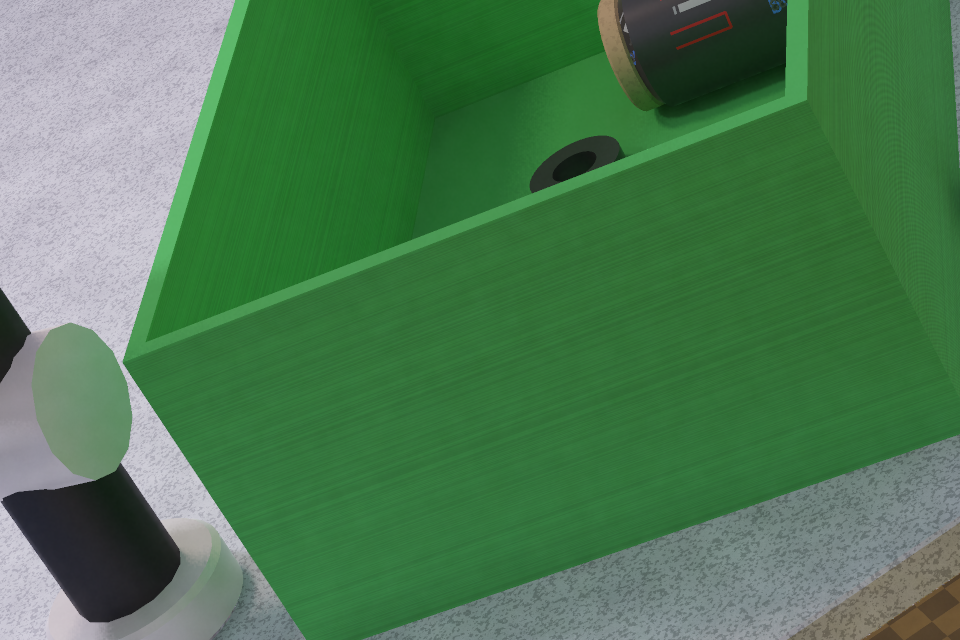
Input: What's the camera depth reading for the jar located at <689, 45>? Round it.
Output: Roughly 214 centimeters.
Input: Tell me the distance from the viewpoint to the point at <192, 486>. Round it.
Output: 211 centimeters or so.
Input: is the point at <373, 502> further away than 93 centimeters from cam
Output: Yes
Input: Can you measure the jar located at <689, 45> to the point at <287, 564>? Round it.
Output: My estimate is 49 centimeters.
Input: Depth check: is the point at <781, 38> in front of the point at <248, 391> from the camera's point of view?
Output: No
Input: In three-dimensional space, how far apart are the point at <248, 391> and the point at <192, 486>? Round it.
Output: About 34 centimeters.
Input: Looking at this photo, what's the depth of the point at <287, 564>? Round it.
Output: Looks like 185 centimeters.
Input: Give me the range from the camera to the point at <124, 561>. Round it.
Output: Somewhere near 193 centimeters.
